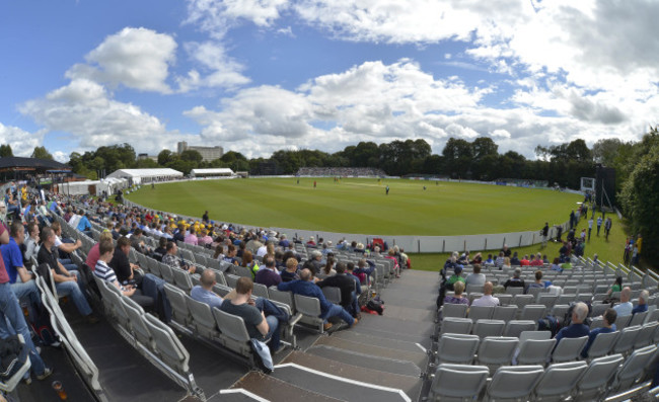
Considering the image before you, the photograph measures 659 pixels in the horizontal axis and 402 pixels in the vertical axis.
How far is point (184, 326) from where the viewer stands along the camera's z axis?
17.3 ft

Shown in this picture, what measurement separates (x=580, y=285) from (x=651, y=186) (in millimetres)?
12703

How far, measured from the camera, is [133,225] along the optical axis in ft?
47.4

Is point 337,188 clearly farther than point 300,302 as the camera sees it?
Yes

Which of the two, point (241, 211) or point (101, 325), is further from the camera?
point (241, 211)

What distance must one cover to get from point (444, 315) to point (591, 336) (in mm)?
2269

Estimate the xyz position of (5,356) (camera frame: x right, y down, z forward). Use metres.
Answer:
(-3.18, 1.53, 3.26)

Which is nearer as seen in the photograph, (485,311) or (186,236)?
(485,311)

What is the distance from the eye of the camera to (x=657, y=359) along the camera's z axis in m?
4.58

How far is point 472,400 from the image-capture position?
3746 mm

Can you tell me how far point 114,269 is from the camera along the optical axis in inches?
216

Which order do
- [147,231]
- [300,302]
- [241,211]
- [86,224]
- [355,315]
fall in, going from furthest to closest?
[241,211] → [147,231] → [86,224] → [355,315] → [300,302]

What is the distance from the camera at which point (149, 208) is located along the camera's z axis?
36.3 metres

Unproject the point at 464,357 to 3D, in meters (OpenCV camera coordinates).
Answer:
(1.86, 2.16, 4.56)

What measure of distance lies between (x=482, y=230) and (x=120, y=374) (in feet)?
85.1

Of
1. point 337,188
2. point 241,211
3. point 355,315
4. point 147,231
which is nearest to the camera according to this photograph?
point 355,315

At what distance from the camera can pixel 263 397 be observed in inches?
147

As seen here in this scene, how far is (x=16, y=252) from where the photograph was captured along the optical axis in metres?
4.25

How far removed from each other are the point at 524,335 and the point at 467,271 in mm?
6935

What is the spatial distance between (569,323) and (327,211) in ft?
90.2

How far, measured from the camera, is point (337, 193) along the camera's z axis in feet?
163

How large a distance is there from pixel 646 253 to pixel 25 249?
26.2 metres

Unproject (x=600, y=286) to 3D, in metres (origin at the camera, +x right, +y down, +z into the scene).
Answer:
(7.75, 2.43, 9.50)
